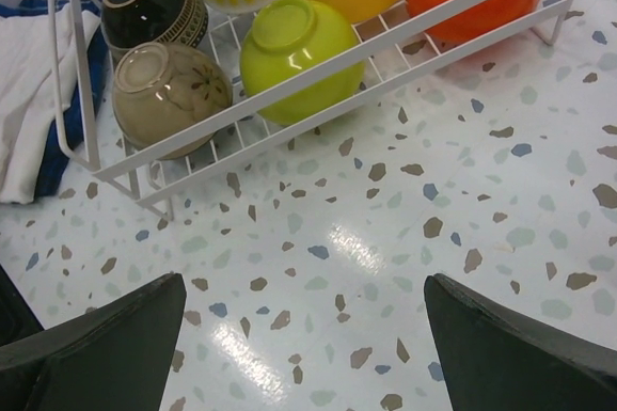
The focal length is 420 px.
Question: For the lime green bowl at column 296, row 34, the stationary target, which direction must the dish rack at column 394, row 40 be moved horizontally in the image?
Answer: left

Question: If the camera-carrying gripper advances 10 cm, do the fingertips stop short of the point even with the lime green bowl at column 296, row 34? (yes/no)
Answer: yes

